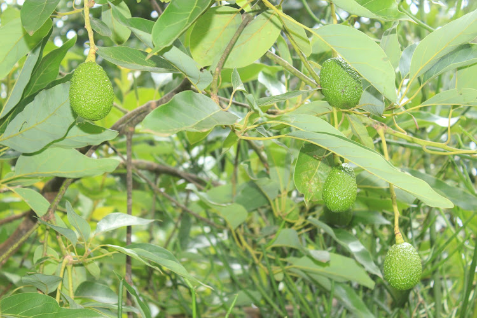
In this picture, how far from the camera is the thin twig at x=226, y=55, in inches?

Approximately 39.2 in.

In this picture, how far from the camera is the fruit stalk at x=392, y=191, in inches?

Approximately 42.1 in.

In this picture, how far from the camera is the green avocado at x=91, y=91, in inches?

Approximately 37.1 in.

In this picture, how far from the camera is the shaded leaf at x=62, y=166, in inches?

Approximately 45.1 in.

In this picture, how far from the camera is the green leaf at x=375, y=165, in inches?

Approximately 35.7 in.

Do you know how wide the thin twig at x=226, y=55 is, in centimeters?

Somewhere near 0.8 cm.

